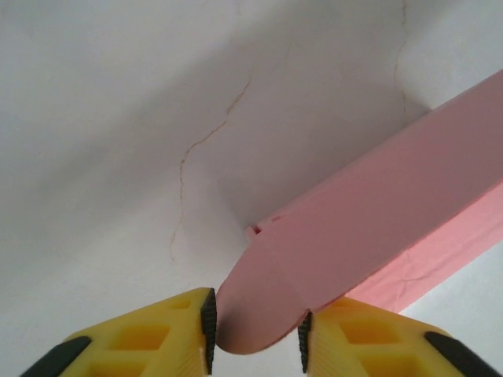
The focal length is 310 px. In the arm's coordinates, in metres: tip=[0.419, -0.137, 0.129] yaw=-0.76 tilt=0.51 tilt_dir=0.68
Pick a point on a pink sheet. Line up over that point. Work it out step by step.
Pink sheet: at (421, 196)
Where the gripper would land: (257, 302)
Offset right in the picture ≈ 0.045 m
Offset up in the picture ≈ 0.031 m
Picture right, in the arm's axes = (cos(yaw), sin(yaw)) = (cos(-0.76), sin(-0.76)) = (0.725, -0.689)
Picture up, in the arm's axes = (-sin(yaw), cos(yaw)) = (0.689, 0.725)
Move = offset right * picture right + offset up * picture up = 0.045 * (0.725, -0.689) + 0.031 * (0.689, 0.725) = (0.054, -0.009) m
Target = tip + move = (0.419, -0.137) + (0.054, -0.009) = (0.473, -0.146) m
Distance to move = sqrt(0.054^2 + (-0.009)^2) = 0.055 m
Lined up before the move (within 0.02 m)? 0.055 >= 0.02, so no
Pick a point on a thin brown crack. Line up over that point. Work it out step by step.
Thin brown crack: at (238, 97)
Where the gripper would land: (257, 302)
Offset right in the picture ≈ -0.002 m
Offset up in the picture ≈ 0.101 m
Picture right, in the arm's axes = (cos(yaw), sin(yaw)) = (cos(-0.76), sin(-0.76)) = (0.725, -0.689)
Picture up, in the arm's axes = (-sin(yaw), cos(yaw)) = (0.689, 0.725)
Move = offset right * picture right + offset up * picture up = -0.002 * (0.725, -0.689) + 0.101 * (0.689, 0.725) = (0.068, 0.075) m
Target = tip + move = (0.419, -0.137) + (0.068, 0.075) = (0.487, -0.062) m
Distance to move = sqrt(0.068^2 + 0.075^2) = 0.101 m
Lined up before the move (within 0.02 m)? 0.101 >= 0.02, so no
